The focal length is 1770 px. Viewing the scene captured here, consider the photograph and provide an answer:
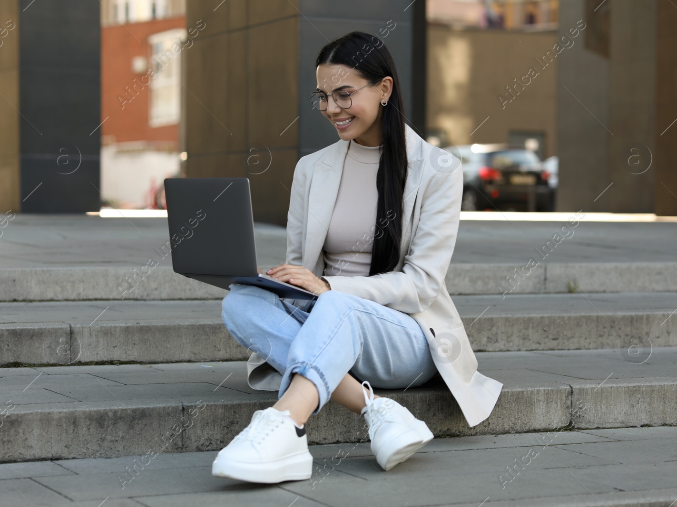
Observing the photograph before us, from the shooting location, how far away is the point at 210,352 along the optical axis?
25.9ft

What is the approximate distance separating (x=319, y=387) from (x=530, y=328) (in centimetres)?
356

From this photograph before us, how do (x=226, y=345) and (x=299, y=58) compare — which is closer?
(x=226, y=345)

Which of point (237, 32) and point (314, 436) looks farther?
point (237, 32)

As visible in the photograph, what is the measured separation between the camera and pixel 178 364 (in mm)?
7773

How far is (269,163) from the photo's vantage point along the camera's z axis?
17.5 m

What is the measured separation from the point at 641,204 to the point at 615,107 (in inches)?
99.5

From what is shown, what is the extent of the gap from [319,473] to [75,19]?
1842cm

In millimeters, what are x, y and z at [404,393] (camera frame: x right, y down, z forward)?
(238, 508, 6425)

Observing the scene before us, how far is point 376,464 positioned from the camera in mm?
5878

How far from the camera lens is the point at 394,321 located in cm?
594

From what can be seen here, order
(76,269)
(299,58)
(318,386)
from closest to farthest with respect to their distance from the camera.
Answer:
(318,386) < (76,269) < (299,58)

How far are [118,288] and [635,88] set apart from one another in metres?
27.0

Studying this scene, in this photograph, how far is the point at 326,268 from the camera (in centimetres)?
658

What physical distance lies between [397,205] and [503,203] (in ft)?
105

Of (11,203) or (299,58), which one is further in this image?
(11,203)

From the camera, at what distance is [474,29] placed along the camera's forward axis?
6059cm

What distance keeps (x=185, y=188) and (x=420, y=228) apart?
0.97 m

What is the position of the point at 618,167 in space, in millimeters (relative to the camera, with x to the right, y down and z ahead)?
(5712, -1765, 36052)

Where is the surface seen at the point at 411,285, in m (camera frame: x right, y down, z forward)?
(0.25, 0.11, 6.00)

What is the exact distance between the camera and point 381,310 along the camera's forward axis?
5.90 m

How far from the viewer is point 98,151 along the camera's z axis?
24.1 meters

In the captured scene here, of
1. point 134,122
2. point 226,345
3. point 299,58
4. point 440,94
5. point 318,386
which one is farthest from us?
point 134,122
